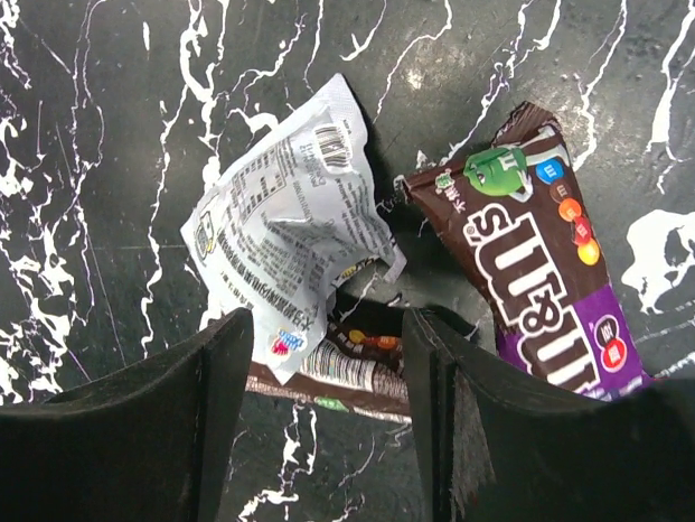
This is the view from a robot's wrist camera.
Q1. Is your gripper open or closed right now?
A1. My gripper is open.

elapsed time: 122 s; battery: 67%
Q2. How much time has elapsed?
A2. 122 seconds have elapsed.

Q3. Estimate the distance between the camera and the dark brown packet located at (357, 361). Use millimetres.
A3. about 172 millimetres

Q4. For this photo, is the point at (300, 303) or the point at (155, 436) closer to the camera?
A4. the point at (155, 436)

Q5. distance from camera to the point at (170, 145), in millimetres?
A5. about 199 millimetres

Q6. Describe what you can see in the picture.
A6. A few candy packets, including brown M&M's bags and a whitish wrapper covered in small print, lie on a black surface with white marbling in front of two dark gripper fingers.

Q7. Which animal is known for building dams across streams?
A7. Beavers are known for building dams across streams.

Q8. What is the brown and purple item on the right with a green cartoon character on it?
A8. A packet of M&M's

